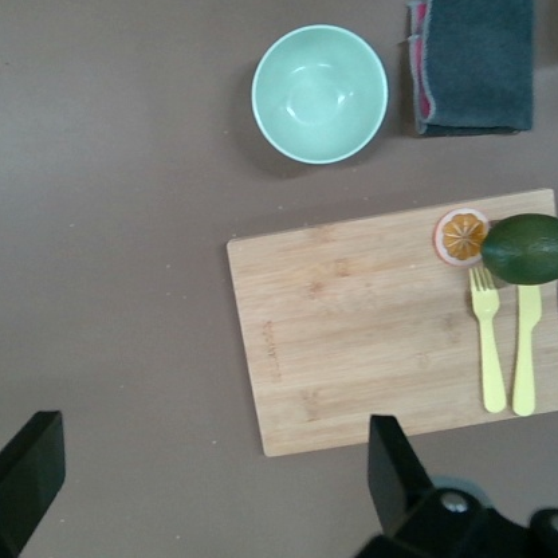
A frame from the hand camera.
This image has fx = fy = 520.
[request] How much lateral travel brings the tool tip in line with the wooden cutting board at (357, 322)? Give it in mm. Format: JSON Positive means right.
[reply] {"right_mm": 118}
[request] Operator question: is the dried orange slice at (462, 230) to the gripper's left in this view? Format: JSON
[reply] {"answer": false}
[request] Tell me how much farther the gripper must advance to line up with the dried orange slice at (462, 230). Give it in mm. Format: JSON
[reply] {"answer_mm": 349}
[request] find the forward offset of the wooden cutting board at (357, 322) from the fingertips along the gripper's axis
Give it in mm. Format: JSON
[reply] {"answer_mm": 358}
